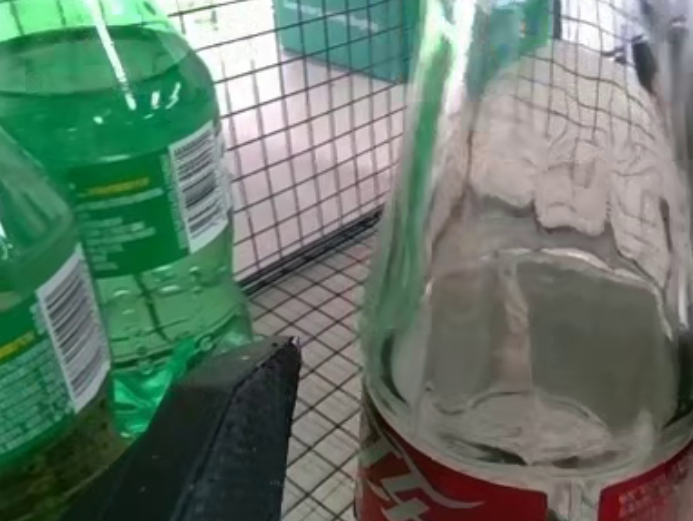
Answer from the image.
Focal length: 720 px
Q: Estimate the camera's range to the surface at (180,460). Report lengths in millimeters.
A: Approx. 67 mm
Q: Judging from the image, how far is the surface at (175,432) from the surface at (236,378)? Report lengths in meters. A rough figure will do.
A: Approx. 0.01 m
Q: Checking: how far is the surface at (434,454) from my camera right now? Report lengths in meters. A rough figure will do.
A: Approx. 0.09 m
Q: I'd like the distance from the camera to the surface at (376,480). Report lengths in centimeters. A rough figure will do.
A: Approx. 10 cm
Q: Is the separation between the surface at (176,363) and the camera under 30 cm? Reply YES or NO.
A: YES
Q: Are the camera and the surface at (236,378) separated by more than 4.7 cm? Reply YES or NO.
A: YES
